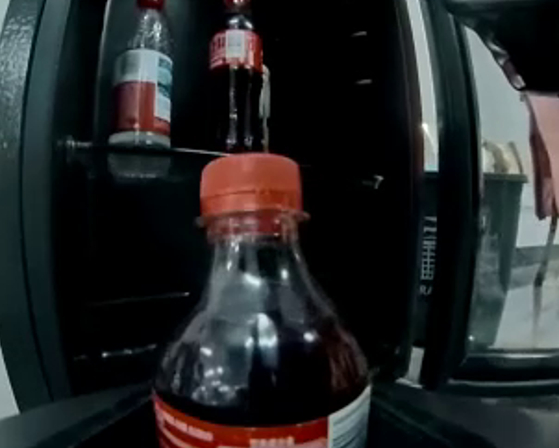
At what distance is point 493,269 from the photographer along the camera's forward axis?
382 mm

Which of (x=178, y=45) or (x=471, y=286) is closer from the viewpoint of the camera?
(x=471, y=286)

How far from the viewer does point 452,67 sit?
257mm

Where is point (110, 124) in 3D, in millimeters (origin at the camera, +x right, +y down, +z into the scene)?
(-175, -106, 255)

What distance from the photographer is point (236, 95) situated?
0.926ft

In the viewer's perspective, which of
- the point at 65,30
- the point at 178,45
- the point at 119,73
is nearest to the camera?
the point at 65,30

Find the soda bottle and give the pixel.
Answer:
(260, 397)

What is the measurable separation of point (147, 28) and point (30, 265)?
0.913 ft

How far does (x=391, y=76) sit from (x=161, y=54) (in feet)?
0.855

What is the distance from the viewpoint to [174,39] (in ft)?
1.376

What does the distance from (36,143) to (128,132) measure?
153mm

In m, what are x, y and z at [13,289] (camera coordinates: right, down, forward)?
(-0.123, 0.029, 0.096)

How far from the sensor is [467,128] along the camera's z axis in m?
0.254

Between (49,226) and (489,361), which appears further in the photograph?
(489,361)

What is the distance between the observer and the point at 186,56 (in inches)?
16.87

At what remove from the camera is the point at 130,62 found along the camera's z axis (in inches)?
9.39

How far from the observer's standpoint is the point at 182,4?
421 mm

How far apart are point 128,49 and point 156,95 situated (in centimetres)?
6.2
